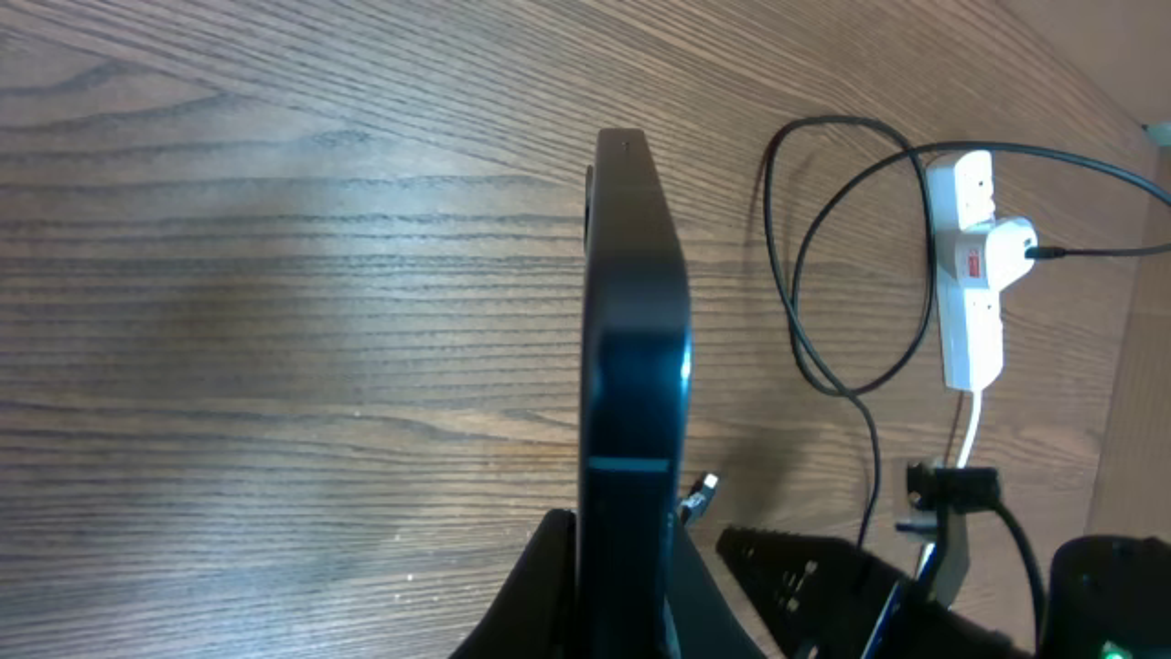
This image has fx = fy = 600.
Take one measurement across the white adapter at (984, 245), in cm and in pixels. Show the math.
Actual size ≈ 19.9 cm
Endpoints: (977, 150), (995, 375)
Size in pixels = √((995 − 977)² + (375 − 150)²) = 226 px
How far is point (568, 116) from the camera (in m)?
0.308
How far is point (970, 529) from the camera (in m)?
0.604
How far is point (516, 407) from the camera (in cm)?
31.1
